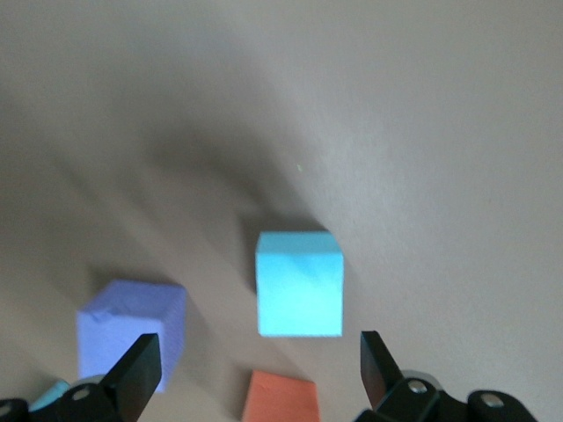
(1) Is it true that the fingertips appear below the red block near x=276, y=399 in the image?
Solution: no
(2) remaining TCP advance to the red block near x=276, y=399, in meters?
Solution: 0.107 meters
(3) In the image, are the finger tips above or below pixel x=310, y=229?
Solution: below
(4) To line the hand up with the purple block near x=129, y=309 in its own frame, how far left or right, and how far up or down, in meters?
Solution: left: 0.103 meters, down: 0.023 meters
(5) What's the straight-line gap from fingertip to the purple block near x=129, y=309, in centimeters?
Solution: 13.7 centimeters
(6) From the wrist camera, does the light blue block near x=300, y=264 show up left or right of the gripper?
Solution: right
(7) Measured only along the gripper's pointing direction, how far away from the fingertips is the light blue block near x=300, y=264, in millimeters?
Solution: 67 millimeters
